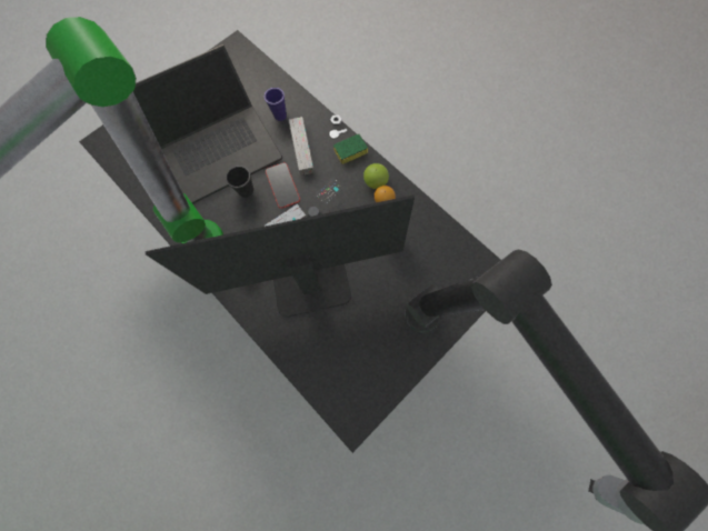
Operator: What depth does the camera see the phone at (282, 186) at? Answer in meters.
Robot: 1.42 meters.
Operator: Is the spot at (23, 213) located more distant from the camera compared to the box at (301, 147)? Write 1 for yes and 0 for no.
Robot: 1
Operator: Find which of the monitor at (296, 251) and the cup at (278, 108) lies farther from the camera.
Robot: The cup.
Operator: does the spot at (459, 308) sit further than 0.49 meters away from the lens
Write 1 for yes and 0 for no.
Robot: 1
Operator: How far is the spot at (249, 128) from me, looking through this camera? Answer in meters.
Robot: 1.48 meters.
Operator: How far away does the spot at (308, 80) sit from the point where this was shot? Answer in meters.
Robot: 2.39 meters.
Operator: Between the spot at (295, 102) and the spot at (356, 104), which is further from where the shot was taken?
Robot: The spot at (356, 104).
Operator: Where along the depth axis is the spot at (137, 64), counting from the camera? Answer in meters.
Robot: 2.46 meters.
